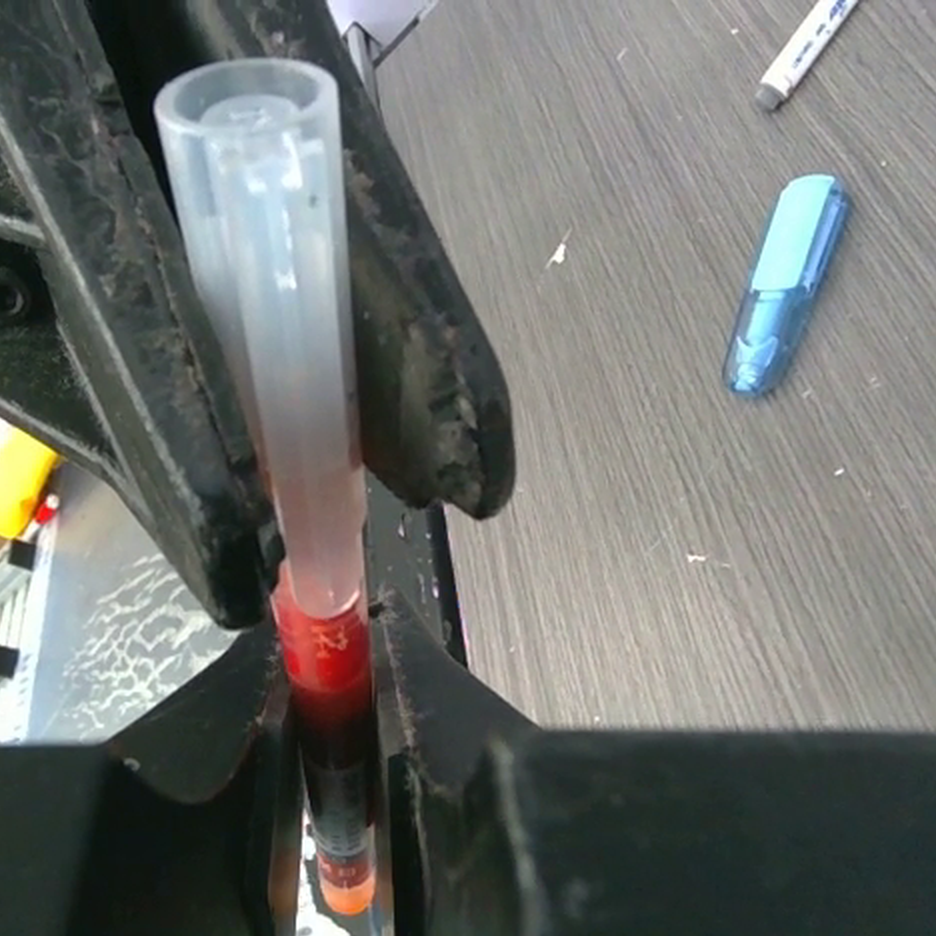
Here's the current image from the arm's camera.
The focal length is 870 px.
In reality, the blue pen is 24 mm wide.
In camera coordinates, the blue pen has a depth of 322 mm.
The longest measurement of the blue pen is around 89 mm.
